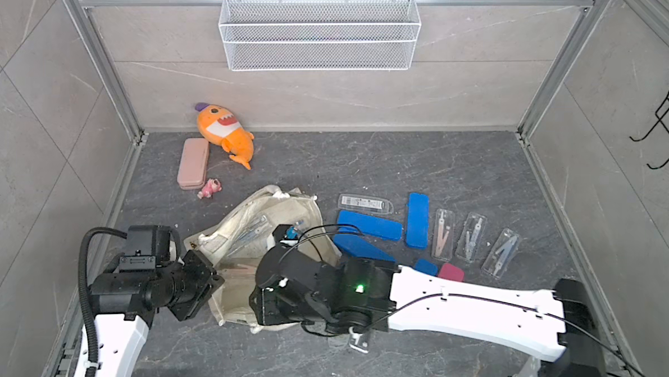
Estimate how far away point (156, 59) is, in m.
1.078
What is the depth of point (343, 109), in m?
1.214
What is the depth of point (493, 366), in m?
0.821
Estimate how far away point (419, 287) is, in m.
0.474
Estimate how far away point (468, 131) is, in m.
1.237
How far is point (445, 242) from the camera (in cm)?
98.4
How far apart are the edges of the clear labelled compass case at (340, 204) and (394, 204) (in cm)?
13.9
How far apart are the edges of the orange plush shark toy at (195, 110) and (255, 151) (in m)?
0.213
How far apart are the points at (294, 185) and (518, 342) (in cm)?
73.1
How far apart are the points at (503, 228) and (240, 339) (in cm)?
67.4
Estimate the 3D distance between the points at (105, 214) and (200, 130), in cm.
34.1
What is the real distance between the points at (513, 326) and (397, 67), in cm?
66.7
